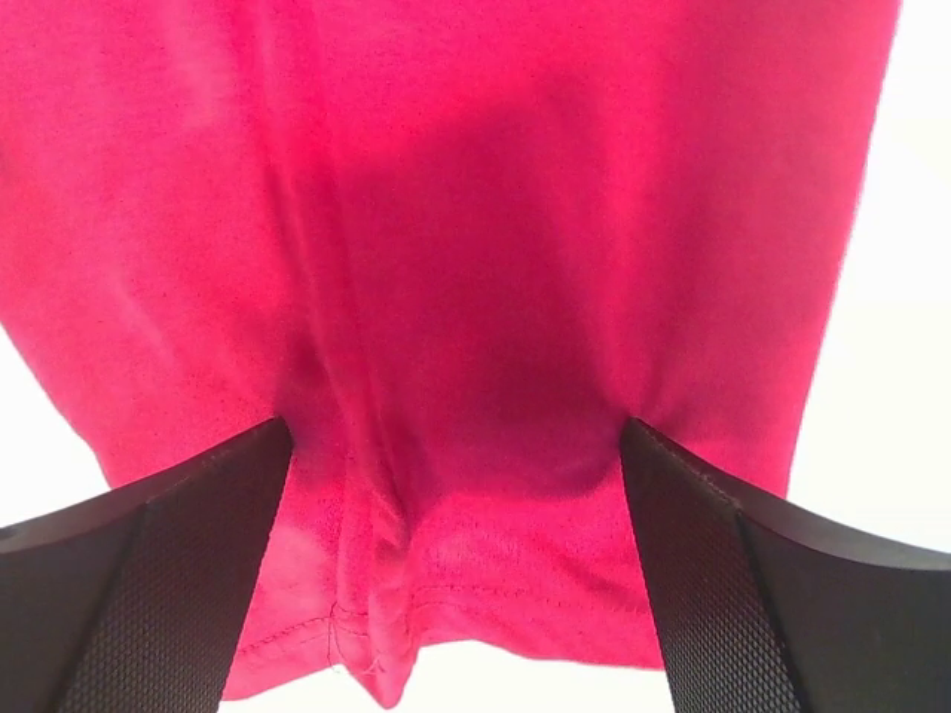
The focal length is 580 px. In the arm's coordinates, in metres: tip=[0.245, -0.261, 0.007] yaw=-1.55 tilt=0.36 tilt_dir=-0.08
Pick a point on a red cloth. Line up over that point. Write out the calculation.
Red cloth: at (456, 233)
Where the gripper would land: (450, 425)
Error right in the picture ≈ 0.002 m
Error up in the picture ≈ 0.052 m
Picture right, in the arm's axes = (cos(yaw), sin(yaw)) = (cos(-1.55), sin(-1.55)) = (0.021, -1.000)
Picture up, in the arm's axes = (-sin(yaw), cos(yaw)) = (1.000, 0.021)
Move = error right × picture right + error up × picture up = 0.002 × (0.021, -1.000) + 0.052 × (1.000, 0.021) = (0.052, -0.001) m
Goal = tip + move = (0.245, -0.261) + (0.052, -0.001) = (0.297, -0.262) m
Length of the move = √(0.052² + (-0.001)²) = 0.052 m
Lined up before moving (within 0.02 m)? 0.052 ≥ 0.02, so no
